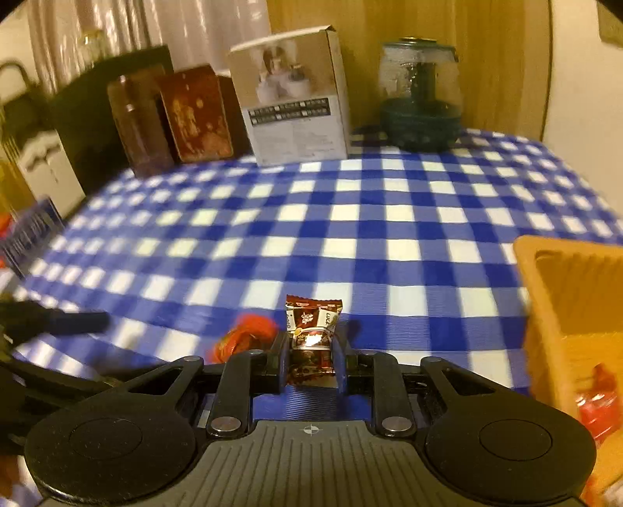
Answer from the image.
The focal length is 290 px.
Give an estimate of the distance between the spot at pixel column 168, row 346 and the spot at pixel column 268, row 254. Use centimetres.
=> 11.7 centimetres
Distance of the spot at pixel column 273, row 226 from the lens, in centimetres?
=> 28.6 centimetres
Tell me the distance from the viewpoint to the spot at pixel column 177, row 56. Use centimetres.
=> 104.8 centimetres
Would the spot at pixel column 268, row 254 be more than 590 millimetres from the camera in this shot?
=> nope
